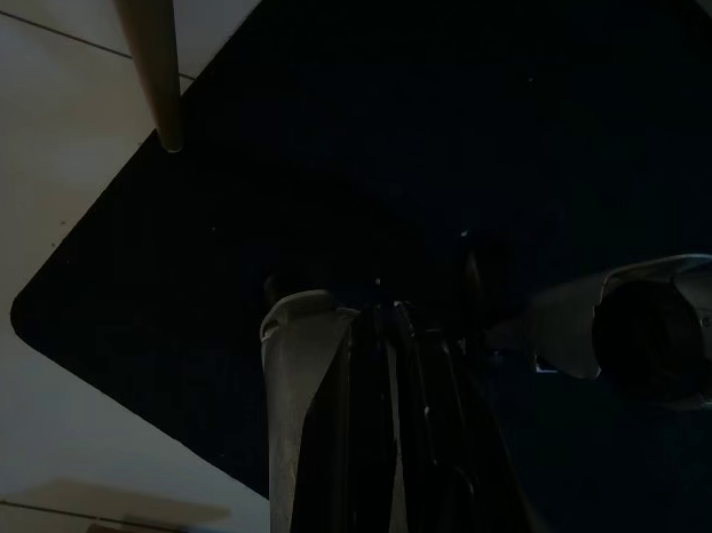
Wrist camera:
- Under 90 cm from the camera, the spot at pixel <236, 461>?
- Yep
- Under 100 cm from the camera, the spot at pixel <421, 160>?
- Yep
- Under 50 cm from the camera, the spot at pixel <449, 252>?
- Nope
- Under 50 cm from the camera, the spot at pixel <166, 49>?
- Yep
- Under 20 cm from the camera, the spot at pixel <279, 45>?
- Nope
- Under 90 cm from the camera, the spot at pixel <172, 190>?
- Yep
